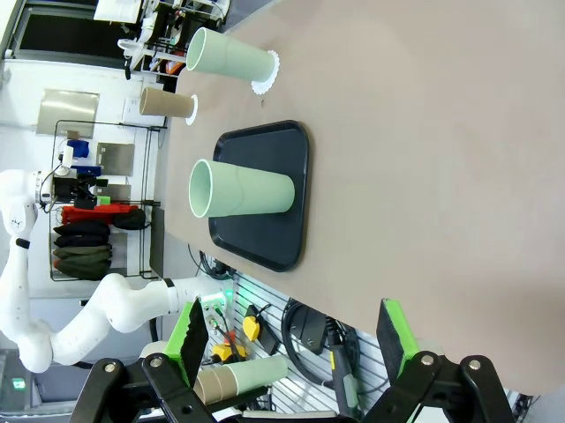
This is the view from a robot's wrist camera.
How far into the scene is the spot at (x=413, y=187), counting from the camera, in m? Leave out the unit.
0.36
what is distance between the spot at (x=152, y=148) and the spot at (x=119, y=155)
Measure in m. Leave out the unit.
0.47
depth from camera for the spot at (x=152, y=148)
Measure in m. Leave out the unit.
4.03
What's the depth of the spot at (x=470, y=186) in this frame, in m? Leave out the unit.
0.31
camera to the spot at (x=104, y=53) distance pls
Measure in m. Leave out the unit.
3.47
